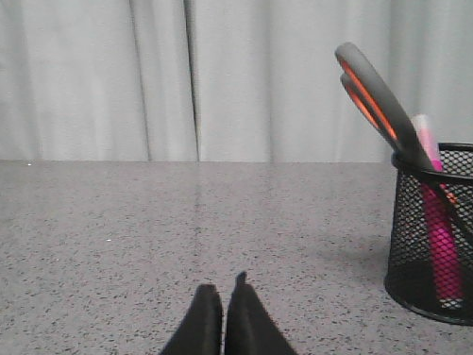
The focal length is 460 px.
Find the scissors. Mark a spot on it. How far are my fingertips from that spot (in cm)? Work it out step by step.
Where the fingertips would meet: pixel (223, 317), depth ≈ 11.6 cm
Scissors: pixel (374, 99), depth ≈ 26.4 cm
Ahead = object depth − fingertip depth = 26.4 − 11.6 = 14.8 cm
Right of the fingertips ≈ 8.4 cm
Down from the fingertips ≈ -8.1 cm
Total distance = √(ahead² + right² + down²) = √(14.8² + 8.4² + (-8.1)²) = 18.8 cm
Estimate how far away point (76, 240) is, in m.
0.42
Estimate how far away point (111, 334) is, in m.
0.29
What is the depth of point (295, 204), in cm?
49.9
